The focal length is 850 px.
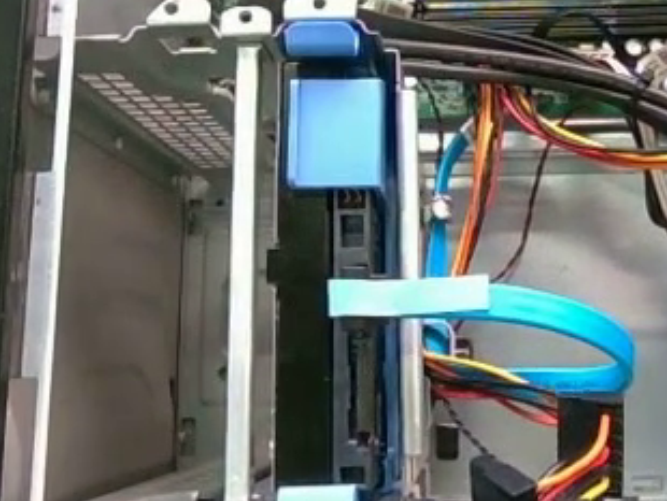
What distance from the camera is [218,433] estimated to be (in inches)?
13.80

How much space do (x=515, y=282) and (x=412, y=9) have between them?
118 mm

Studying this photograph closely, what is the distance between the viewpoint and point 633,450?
1.075ft

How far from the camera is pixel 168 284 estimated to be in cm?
34.3

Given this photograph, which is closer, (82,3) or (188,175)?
(82,3)

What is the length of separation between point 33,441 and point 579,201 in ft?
0.77

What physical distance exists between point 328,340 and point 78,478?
0.307 feet

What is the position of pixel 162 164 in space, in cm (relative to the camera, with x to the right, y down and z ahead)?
(-6.3, -3.3, 33.0)

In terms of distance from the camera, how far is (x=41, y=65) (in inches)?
7.93

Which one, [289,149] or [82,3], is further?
[82,3]

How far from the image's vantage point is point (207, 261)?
36.2cm

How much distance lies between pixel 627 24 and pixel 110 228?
211 millimetres

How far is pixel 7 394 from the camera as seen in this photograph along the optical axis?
190 millimetres

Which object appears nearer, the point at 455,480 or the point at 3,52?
the point at 3,52

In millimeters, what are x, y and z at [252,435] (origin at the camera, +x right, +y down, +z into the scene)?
(-18, 42, 200)

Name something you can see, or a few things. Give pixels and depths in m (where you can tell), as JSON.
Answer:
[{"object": "light blue data cable", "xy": [543, 310]}, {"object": "disk", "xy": [304, 385], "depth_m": 0.197}]

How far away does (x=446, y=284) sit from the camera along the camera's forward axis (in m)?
0.18

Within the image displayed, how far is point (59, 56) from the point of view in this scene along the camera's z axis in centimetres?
20.3
